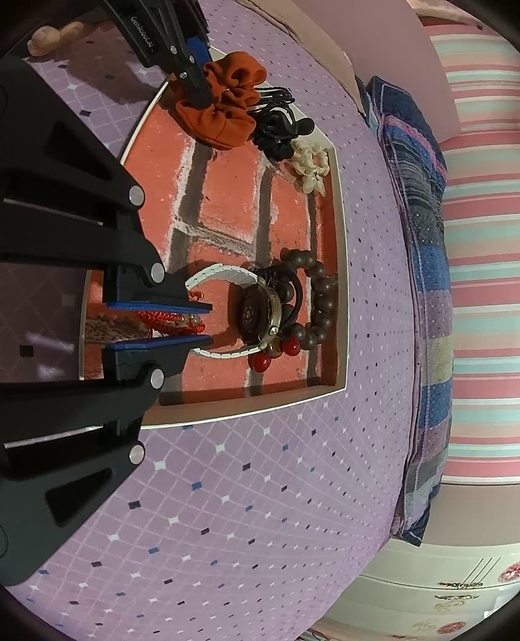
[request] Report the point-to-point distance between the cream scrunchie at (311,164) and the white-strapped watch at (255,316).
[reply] approximately 20.0 cm
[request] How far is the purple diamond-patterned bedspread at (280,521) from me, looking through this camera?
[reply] approximately 21.4 cm
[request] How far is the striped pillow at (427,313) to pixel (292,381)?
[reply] approximately 72.0 cm
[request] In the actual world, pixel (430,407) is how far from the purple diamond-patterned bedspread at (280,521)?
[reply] approximately 76.3 cm
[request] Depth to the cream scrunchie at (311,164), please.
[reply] approximately 24.1 cm
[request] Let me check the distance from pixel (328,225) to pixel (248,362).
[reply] approximately 19.7 cm
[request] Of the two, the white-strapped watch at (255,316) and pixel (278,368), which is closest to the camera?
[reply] the white-strapped watch at (255,316)
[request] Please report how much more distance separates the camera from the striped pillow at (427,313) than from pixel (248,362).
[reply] approximately 52.0 cm
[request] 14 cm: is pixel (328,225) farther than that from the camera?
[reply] yes
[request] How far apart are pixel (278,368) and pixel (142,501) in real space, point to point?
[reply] approximately 16.1 cm
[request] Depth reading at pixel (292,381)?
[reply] approximately 23.4 cm
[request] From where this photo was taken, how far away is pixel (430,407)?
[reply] approximately 70.4 cm
